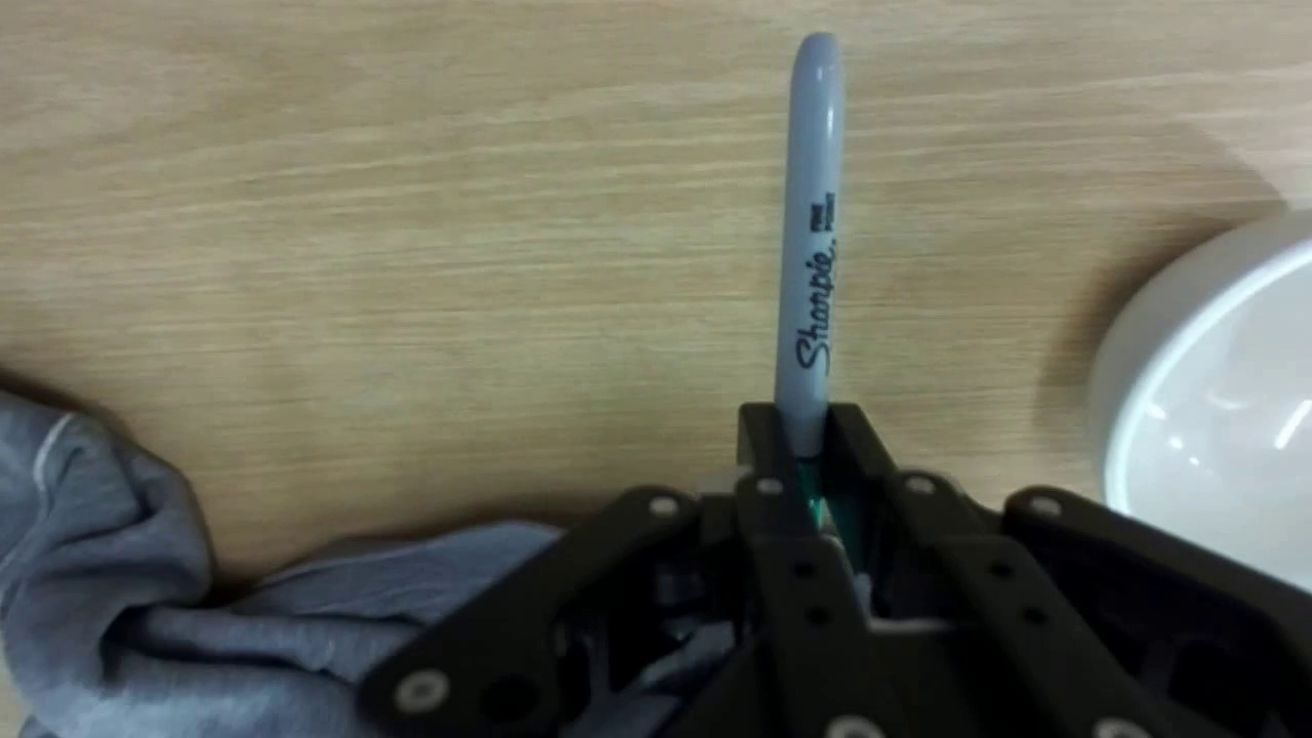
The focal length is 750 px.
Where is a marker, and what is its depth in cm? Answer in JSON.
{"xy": [804, 357], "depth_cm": 15.6}
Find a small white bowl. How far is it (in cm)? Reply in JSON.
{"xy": [1200, 382], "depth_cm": 27.6}
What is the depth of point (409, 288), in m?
0.264
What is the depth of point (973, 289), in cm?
26.1
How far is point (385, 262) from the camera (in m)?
0.260
